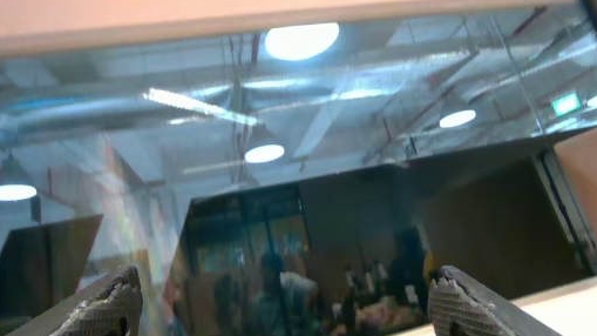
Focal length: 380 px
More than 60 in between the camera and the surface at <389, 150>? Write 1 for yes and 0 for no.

0

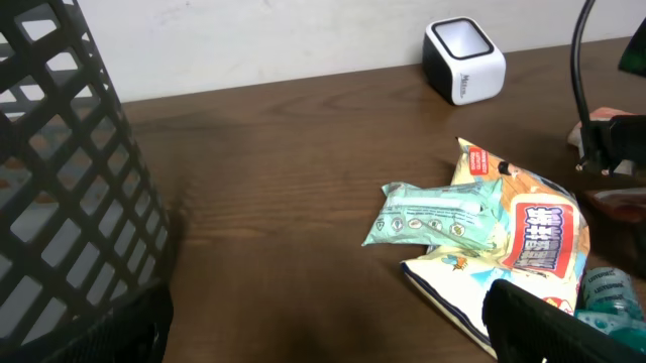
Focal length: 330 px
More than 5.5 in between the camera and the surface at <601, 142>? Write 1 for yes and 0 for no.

1

